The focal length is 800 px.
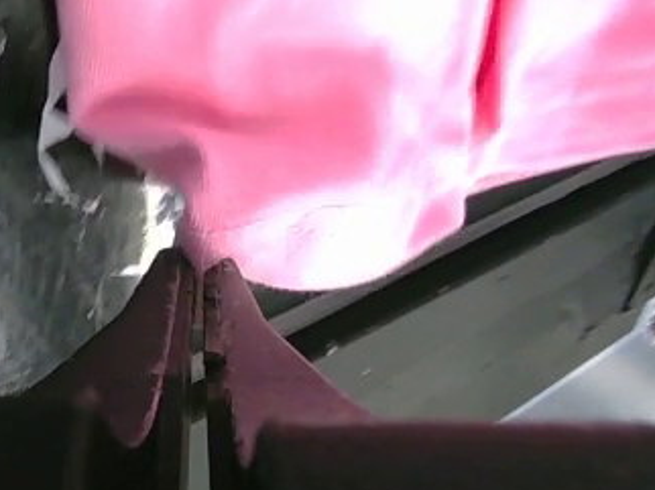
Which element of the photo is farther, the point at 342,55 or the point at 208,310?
the point at 342,55

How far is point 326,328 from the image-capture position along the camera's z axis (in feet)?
0.85

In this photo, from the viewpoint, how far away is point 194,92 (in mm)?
145

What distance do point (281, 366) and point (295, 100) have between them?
82mm

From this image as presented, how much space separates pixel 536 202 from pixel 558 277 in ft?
0.15

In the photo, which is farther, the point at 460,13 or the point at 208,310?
the point at 460,13

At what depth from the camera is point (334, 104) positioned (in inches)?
6.57

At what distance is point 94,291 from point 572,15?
0.14 m

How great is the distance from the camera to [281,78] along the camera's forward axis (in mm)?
158

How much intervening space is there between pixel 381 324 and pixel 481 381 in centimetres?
10.6

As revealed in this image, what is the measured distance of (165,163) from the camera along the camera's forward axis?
15.3cm

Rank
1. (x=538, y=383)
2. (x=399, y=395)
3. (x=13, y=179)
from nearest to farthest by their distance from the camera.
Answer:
1. (x=13, y=179)
2. (x=399, y=395)
3. (x=538, y=383)

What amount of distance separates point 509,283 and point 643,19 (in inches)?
4.74

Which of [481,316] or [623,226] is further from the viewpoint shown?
[623,226]

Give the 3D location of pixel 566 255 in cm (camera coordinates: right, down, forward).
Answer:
(9.5, 0.3, 33.8)

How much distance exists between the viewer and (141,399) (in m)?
0.08

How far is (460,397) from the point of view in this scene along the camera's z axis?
355 mm

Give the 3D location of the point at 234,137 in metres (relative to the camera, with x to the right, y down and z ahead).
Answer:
(-0.018, -0.021, 0.153)

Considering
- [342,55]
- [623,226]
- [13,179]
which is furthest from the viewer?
[623,226]

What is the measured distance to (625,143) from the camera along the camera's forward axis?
0.805 feet

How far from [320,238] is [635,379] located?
418 millimetres

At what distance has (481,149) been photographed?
0.22 m

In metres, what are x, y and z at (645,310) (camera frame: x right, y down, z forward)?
(0.166, 0.033, 0.451)
